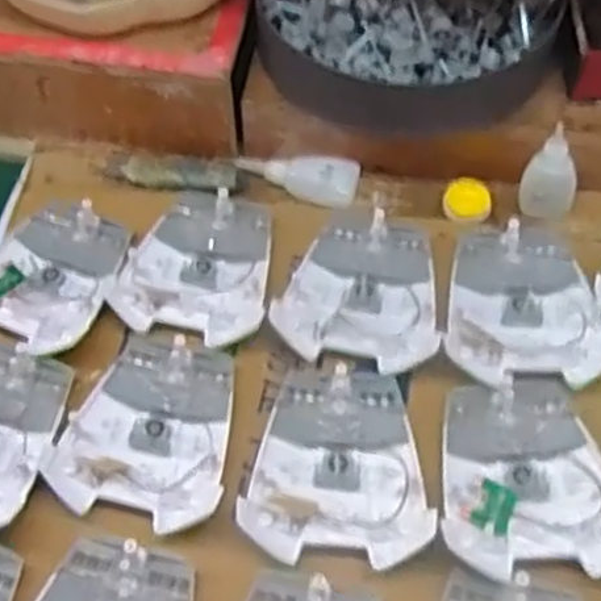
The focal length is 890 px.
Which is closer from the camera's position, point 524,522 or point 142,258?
point 524,522

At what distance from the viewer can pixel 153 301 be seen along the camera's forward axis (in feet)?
1.87

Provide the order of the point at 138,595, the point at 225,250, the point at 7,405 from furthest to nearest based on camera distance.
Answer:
the point at 225,250, the point at 7,405, the point at 138,595

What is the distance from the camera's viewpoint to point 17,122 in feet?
2.11

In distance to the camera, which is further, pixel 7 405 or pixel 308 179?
pixel 308 179

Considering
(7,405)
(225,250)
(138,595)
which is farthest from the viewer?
(225,250)

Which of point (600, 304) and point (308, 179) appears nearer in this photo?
point (600, 304)

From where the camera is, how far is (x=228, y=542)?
1.603 ft

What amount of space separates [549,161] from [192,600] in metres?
0.34

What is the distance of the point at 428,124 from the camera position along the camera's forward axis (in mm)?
585

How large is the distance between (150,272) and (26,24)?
0.20m

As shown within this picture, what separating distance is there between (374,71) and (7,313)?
28.2 centimetres

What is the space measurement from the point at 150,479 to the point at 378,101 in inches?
10.72

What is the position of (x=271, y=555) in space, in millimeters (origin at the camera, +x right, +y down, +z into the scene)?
(-16, 131, 484)

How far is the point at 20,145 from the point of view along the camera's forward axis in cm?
65.3

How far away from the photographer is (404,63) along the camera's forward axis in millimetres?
565

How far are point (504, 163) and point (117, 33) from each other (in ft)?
0.92

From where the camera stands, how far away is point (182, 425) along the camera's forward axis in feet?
1.75

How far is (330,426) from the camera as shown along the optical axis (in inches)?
20.69

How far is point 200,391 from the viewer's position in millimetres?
544

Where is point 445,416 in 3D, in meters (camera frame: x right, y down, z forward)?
(0.083, 0.065, 0.527)

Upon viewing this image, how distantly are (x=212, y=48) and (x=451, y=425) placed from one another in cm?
29.1

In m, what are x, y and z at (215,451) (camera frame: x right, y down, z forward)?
(-0.048, 0.083, 0.508)
